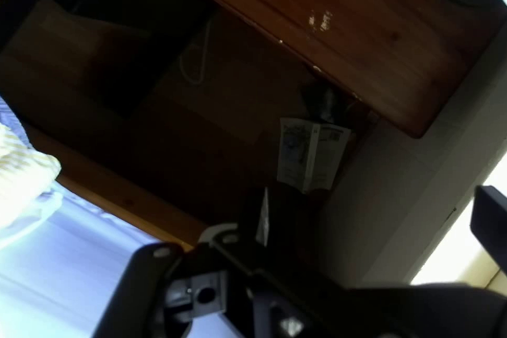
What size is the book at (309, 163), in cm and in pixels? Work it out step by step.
Real span ≈ 21.2 cm
Endpoints: (304, 193), (316, 123)
Span in the image = √((316 - 304)² + (193 - 123)²) = 71 px
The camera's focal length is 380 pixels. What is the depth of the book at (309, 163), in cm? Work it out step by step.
Depth = focal length × real span / span in the image = 380 × 21.2 / 71 = 113.5 cm
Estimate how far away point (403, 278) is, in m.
0.51
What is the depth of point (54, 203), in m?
0.51
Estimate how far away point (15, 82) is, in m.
1.01
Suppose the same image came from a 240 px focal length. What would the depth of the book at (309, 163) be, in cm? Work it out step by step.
Depth = focal length × real span / span in the image = 240 × 21.2 / 71 = 71.7 cm
